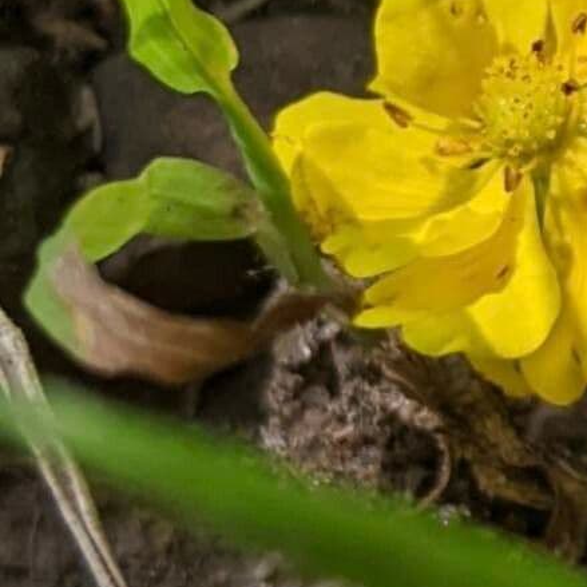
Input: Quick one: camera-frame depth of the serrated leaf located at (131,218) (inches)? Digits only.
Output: 3.9
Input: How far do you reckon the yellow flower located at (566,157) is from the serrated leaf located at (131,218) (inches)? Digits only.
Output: 0.8
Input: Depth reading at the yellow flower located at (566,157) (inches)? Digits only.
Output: 4.3
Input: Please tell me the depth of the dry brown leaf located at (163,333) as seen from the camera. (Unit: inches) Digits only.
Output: 4.5
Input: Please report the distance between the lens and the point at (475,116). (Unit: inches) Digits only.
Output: 4.3
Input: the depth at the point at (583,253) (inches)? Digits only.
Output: 4.2
